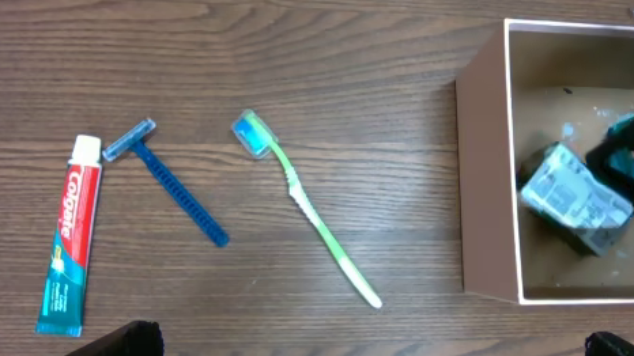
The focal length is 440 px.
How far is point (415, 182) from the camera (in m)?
0.372
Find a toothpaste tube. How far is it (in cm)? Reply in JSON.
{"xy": [61, 310], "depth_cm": 31.2}
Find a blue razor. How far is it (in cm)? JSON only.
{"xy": [131, 140], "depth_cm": 33.3}
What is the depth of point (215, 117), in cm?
35.9
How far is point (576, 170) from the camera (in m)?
0.359
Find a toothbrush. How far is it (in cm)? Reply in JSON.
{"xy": [255, 135], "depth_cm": 35.0}
